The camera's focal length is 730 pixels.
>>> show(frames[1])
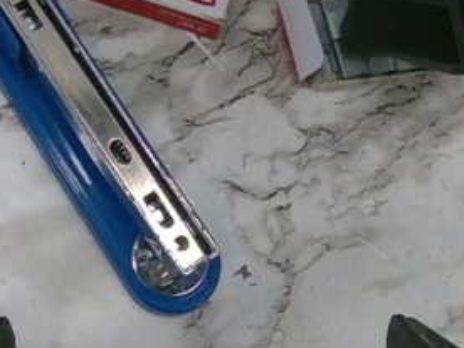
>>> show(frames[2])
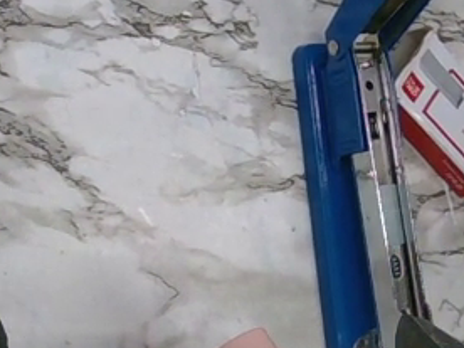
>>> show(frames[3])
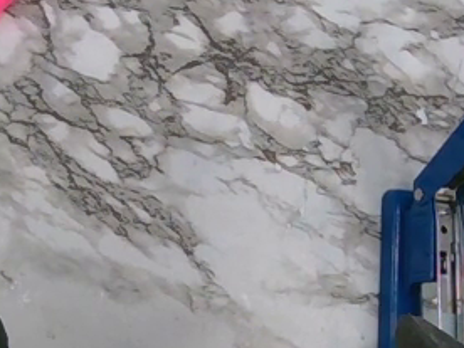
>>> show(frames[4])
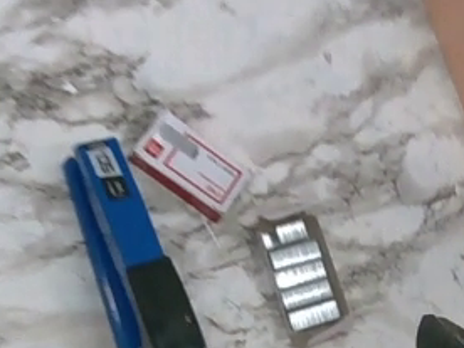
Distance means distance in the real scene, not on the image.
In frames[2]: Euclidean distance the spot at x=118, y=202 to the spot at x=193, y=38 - 7.0 centimetres
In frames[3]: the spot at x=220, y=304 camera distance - 31.5 centimetres
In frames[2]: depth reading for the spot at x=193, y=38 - 28.4 centimetres
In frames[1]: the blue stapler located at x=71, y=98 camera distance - 24.9 centimetres
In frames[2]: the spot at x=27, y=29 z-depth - 25.6 centimetres
